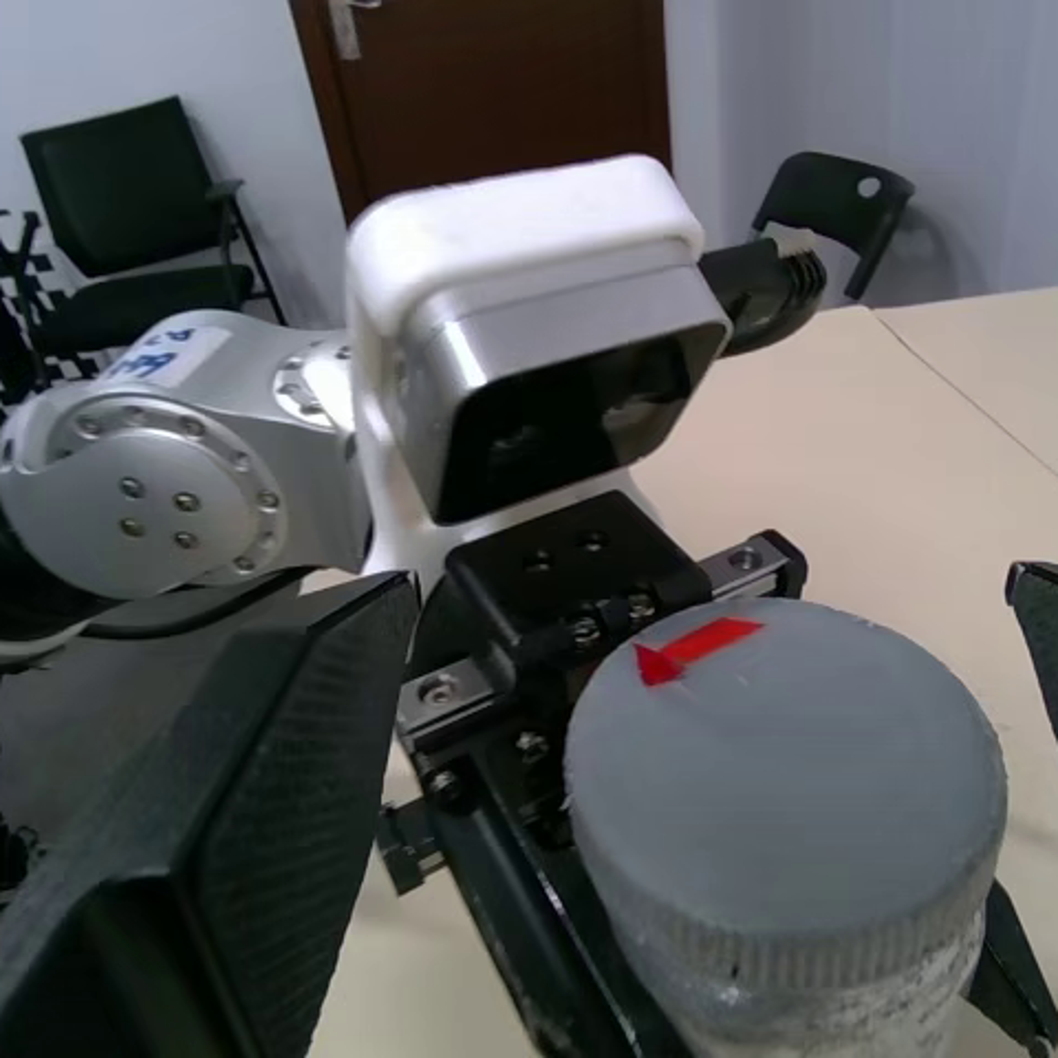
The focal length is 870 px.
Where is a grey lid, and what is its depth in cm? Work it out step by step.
Location: (787, 810)
Edge pixels: (571, 793), (1003, 793)
Size in the image = 1003 - 571 = 432 px
Actual size: about 4.2 cm
Depth = focal length * actual size / size in the image = 870 * 4.2 / 432 = 8.5 cm
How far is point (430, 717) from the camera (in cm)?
13.1
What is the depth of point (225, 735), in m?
0.063
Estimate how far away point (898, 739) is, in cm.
8.7
